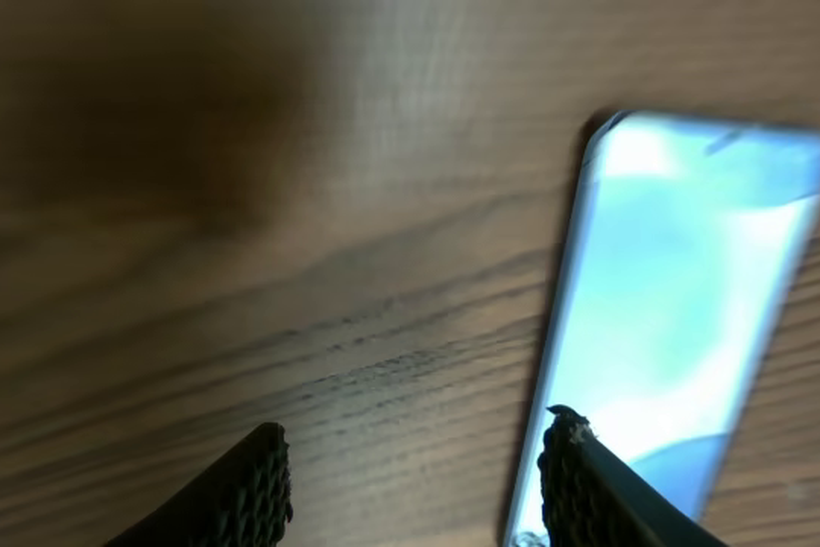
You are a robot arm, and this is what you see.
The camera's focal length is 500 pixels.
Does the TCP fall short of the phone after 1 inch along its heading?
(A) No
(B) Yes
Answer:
B
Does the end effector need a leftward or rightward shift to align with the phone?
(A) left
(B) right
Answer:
B
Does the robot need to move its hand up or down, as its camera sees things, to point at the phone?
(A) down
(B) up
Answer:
B
